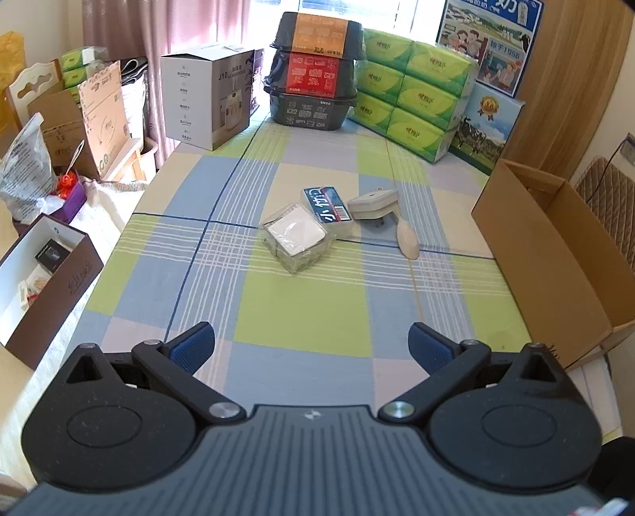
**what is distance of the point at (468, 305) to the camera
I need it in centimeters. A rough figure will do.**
37 cm or so.

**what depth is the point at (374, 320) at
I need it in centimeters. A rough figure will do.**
I'd say 33 cm.

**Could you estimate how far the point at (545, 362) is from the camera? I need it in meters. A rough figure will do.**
Around 0.07 m.

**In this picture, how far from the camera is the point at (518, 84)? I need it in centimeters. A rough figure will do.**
Close to 49 cm.

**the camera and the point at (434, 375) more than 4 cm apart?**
yes

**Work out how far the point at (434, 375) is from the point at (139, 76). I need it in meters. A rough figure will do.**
It's about 1.58 m.

